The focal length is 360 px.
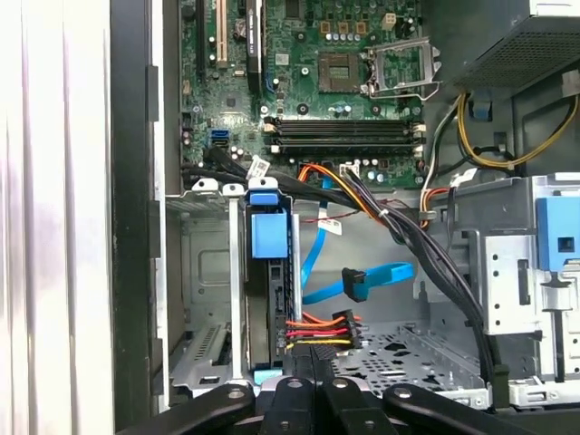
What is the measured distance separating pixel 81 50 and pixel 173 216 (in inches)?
8.18

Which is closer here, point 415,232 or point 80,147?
point 415,232

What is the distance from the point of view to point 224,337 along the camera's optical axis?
30.8 centimetres

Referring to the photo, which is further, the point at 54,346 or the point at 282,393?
the point at 54,346

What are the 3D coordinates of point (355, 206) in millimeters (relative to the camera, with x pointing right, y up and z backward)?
(59, 13, -313)

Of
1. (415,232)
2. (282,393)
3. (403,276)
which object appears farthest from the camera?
(415,232)

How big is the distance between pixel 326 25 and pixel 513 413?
0.358 meters

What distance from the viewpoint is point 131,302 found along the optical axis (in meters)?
0.191

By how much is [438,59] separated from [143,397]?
0.373 m

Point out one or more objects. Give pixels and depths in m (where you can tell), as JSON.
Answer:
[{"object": "drive cage", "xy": [236, 290], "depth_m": 0.215}, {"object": "motherboard", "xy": [344, 82], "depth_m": 0.365}, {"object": "power connector", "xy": [351, 329], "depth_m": 0.228}, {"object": "loose blue data cable", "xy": [363, 281]}]

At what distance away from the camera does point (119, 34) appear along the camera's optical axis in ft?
0.639

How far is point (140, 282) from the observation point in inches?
7.55

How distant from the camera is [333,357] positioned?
144 millimetres

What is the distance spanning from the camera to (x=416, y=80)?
370 mm

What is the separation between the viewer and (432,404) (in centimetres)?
10.2

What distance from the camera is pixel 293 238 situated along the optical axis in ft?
0.741

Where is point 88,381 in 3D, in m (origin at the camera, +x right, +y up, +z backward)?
(-0.199, -0.159, -0.356)

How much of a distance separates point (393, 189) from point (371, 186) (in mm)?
28
